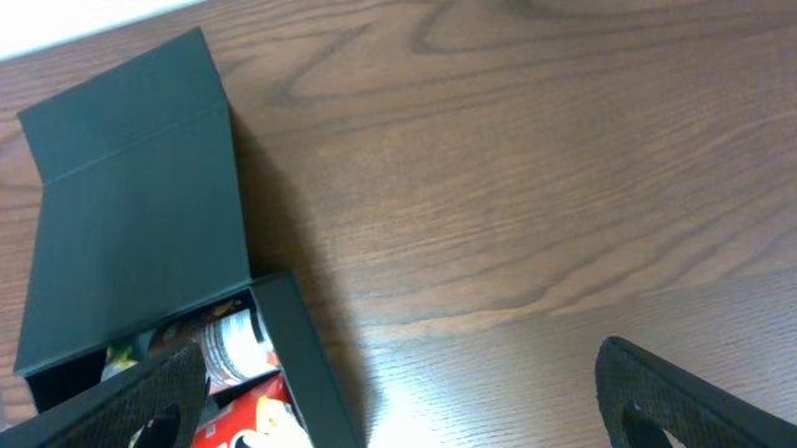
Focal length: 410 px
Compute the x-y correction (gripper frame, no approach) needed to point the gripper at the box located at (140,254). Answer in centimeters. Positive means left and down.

20.6, 8.6

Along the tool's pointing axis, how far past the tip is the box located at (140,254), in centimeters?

20.9

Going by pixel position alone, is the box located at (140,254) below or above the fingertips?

above

